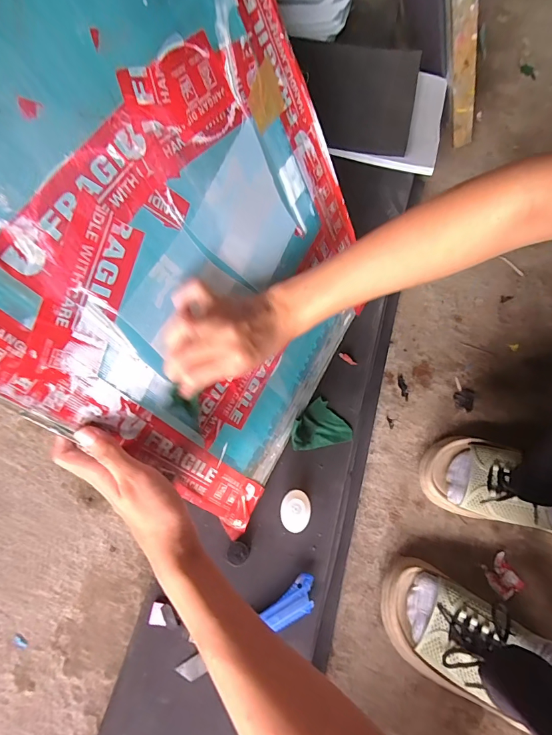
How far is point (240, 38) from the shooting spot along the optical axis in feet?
0.968

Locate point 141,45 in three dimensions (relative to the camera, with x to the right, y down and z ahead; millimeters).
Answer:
(-87, -209, 244)

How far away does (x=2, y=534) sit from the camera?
49.4 cm

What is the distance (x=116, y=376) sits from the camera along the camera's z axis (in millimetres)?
278

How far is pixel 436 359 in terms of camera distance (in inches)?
23.46

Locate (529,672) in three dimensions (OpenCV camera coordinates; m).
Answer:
(0.194, 0.234, 0.288)

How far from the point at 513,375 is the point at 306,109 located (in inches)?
19.13

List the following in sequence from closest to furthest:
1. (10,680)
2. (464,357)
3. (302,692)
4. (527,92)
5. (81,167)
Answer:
(302,692)
(81,167)
(10,680)
(464,357)
(527,92)

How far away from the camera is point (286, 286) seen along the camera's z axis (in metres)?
0.335

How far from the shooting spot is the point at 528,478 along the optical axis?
0.374m

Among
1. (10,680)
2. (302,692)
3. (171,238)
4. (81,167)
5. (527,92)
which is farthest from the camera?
(527,92)

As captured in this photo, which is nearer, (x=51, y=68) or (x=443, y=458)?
(x=51, y=68)

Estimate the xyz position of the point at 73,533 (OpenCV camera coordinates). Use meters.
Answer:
(-0.267, 0.219, 0.497)

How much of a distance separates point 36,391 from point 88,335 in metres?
0.048

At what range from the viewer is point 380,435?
548 millimetres

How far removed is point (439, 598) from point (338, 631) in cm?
12.8

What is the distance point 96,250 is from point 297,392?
285 millimetres

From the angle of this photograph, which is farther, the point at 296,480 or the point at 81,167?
the point at 296,480

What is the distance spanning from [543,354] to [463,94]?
1.594ft

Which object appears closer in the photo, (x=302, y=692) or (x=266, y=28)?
(x=302, y=692)

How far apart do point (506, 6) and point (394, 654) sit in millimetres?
1520

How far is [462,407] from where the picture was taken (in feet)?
1.864

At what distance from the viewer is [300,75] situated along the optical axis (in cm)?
35.0
